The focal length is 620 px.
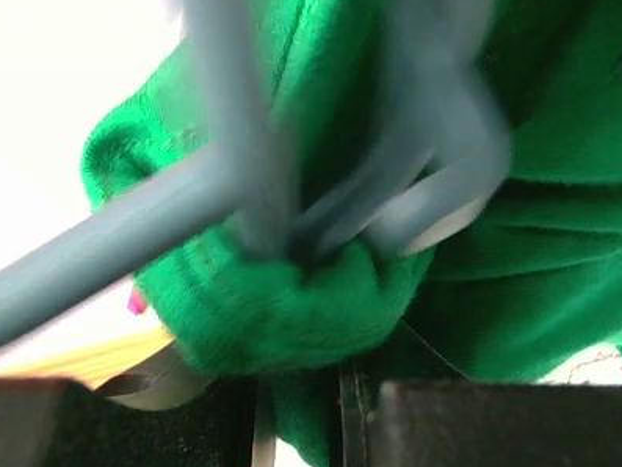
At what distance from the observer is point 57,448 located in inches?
1.29

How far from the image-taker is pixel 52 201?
1.867ft

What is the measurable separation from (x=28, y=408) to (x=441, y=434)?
2.2cm

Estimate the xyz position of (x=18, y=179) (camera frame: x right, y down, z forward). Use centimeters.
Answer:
(-25.2, -4.7, 53.6)

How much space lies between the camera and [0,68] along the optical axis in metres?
0.479

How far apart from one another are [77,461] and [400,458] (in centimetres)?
1.7

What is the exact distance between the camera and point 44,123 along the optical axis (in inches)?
20.71

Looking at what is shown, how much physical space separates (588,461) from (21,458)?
29 mm

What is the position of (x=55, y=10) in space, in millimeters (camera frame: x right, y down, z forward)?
(-202, -177, 482)

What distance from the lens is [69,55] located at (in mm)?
508

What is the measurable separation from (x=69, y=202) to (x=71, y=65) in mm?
134

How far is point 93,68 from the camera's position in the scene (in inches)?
20.74

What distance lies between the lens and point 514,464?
0.031 metres

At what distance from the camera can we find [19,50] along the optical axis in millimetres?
481

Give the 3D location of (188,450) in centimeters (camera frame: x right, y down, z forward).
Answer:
(-0.9, 1.6, 4.6)

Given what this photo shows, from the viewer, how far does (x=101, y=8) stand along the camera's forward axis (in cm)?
50.4
